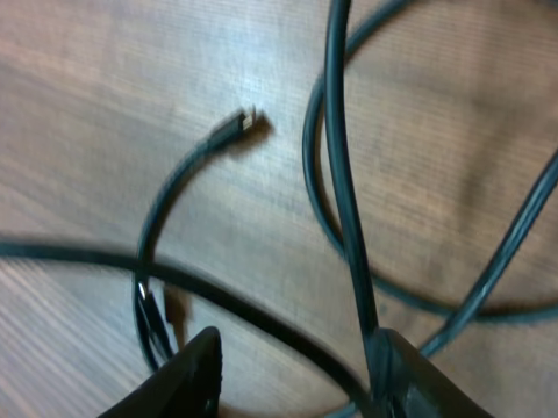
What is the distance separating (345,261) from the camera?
16.5 centimetres

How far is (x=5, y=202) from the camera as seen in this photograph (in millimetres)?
284

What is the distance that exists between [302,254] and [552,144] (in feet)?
0.356

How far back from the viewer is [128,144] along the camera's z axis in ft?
0.743

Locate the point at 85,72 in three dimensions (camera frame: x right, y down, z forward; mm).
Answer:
(-121, -86, 244)

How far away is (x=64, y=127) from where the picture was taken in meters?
0.253

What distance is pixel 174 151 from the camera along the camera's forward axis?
210 mm

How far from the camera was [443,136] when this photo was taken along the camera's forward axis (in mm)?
147

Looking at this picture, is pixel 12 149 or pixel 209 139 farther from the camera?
pixel 12 149

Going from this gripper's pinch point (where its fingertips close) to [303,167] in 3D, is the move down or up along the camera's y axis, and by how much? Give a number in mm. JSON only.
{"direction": "up", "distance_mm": 54}

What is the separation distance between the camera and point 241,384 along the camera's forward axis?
0.628 feet

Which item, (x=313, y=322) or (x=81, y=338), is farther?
(x=81, y=338)

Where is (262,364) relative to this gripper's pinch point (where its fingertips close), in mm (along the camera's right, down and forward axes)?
(-14, 42, 91)

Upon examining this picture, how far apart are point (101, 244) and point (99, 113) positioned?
8.1 cm

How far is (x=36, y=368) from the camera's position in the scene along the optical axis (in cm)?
26.8

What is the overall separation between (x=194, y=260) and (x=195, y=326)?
0.035 metres

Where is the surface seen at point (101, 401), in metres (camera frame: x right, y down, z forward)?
(-0.109, 0.119, 0.239)

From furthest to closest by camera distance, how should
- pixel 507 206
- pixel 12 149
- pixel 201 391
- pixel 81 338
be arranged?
pixel 12 149
pixel 81 338
pixel 507 206
pixel 201 391

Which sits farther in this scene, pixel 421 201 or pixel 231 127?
pixel 231 127

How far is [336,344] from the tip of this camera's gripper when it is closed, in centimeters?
8.0

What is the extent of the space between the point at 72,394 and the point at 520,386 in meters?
0.258

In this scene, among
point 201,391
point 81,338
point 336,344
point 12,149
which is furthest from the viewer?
point 12,149

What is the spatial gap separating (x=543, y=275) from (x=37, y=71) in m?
0.317

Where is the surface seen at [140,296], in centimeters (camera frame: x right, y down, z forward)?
(-7.8, 5.0, 21.7)

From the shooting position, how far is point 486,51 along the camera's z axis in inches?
5.48

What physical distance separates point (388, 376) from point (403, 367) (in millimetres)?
12

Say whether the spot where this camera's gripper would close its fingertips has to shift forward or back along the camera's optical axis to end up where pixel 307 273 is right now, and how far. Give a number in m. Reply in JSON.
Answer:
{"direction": "forward", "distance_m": 0.079}
